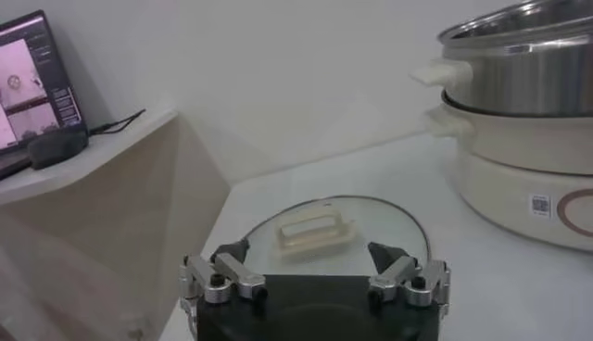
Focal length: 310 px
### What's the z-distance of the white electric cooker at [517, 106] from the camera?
about 27.2 cm

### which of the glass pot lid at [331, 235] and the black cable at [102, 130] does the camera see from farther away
the black cable

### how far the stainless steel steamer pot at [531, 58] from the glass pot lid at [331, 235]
about 26.9 cm

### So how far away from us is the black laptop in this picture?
about 64.9 cm

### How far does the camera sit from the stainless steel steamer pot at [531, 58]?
about 24.7 cm

